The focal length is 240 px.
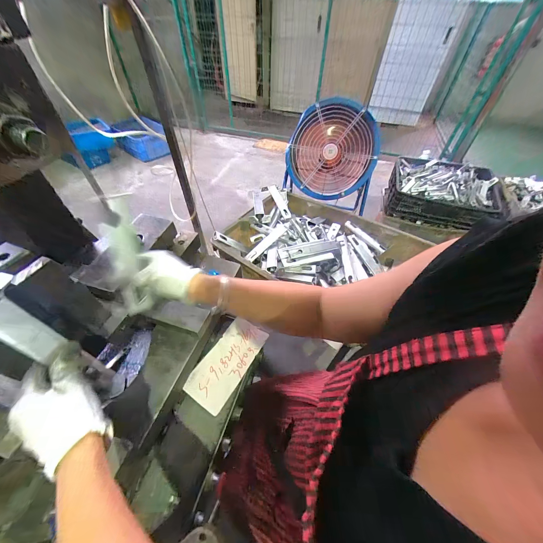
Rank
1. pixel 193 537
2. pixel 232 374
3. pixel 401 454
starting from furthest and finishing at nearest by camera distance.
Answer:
pixel 232 374 > pixel 193 537 > pixel 401 454

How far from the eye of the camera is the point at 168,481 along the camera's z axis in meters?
0.40

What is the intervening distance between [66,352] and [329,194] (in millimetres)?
1334

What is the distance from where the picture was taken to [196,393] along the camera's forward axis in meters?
0.48

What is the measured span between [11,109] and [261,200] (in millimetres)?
695

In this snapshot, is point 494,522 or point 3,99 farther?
point 3,99

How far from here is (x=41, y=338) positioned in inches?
10.44

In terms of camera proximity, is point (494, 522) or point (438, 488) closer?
point (494, 522)

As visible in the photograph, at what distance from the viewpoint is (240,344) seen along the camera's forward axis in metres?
0.56

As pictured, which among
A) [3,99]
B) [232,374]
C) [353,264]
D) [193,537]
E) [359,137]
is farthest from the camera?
[359,137]

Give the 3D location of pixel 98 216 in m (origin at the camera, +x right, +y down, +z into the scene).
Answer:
(-1.354, -0.431, 1.847)

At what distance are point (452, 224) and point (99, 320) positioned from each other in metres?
1.84

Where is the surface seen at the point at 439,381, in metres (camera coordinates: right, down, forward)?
(0.113, 0.074, 0.159)

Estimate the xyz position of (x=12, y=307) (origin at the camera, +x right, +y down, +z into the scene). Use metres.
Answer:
(-0.272, 0.038, 0.247)

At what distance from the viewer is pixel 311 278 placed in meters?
0.66

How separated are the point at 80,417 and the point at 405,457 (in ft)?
0.99

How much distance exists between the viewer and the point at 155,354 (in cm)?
44.2

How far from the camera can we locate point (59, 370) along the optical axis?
26.2 cm

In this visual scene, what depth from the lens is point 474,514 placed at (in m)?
0.11

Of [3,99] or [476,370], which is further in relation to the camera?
[3,99]

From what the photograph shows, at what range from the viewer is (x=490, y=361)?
141 millimetres

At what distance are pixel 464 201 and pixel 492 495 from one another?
5.574 feet

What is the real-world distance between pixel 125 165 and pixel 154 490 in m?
2.71
